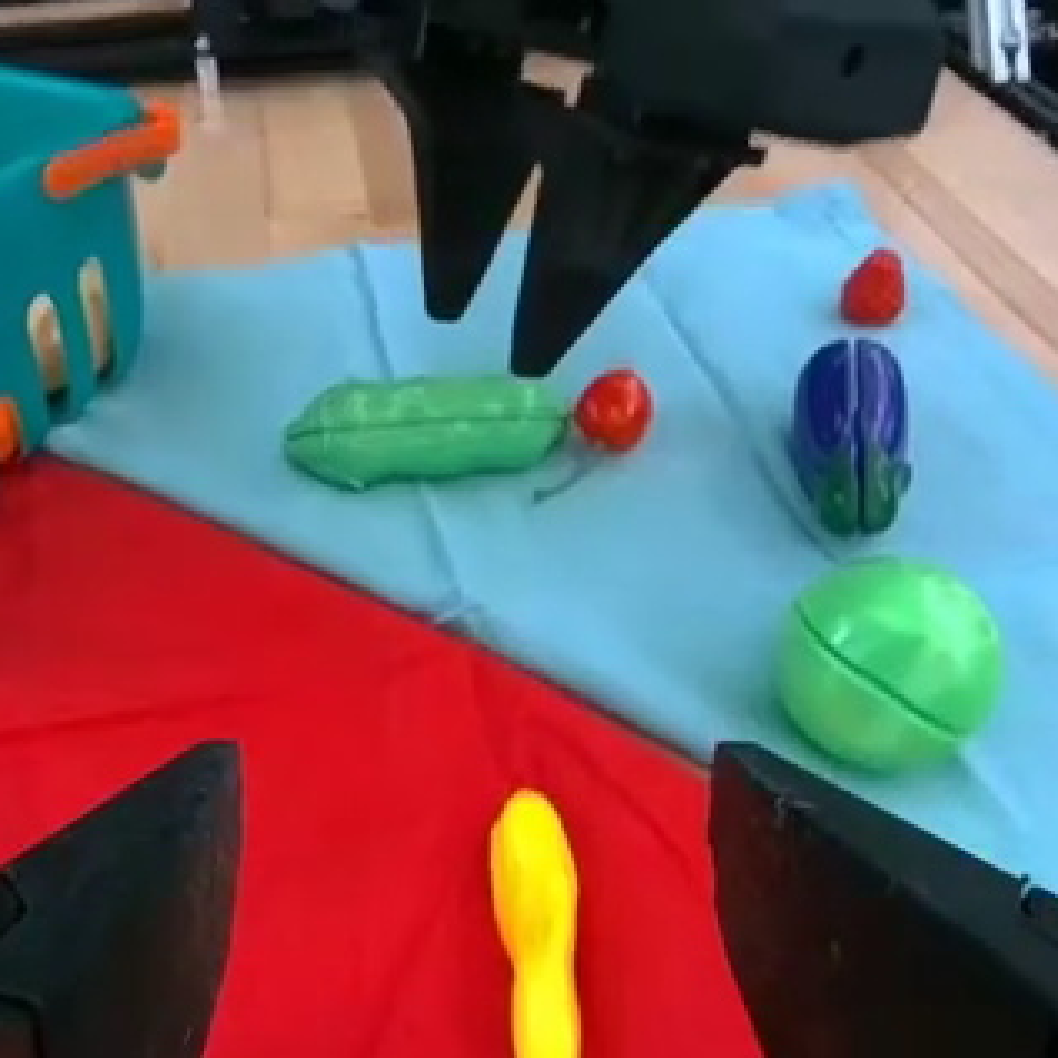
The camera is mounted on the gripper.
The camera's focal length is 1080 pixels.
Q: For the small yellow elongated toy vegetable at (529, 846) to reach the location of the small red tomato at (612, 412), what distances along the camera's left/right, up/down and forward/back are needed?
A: 4.2 cm to the right, 11.2 cm up, 11.1 cm forward
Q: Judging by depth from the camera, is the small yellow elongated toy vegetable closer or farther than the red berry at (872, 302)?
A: closer
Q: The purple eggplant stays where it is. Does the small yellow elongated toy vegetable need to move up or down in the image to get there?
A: up
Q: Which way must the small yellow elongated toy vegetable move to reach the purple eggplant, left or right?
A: right
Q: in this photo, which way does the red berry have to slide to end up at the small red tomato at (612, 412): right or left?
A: left
